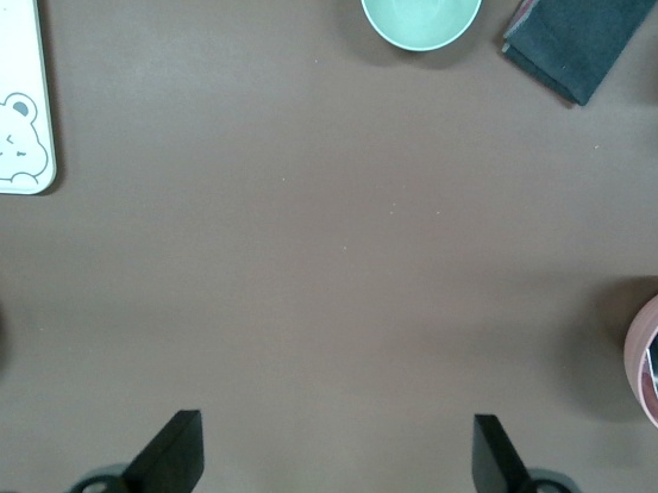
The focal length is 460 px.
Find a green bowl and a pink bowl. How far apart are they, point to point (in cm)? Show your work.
Green bowl: at (420, 10), depth ≈ 48.1 cm
Pink bowl: at (656, 313), depth ≈ 51.0 cm
Gap across the image ≈ 41.8 cm
Depth gap = 51.0 - 48.1 = 2.9 cm
Total distance = sqrt(gap across the image^2 + depth gap^2) = sqrt(41.8^2 + 2.9^2) = 41.9 cm
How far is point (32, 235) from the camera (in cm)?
54.6
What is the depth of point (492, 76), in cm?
50.7
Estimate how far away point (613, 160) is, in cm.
52.7
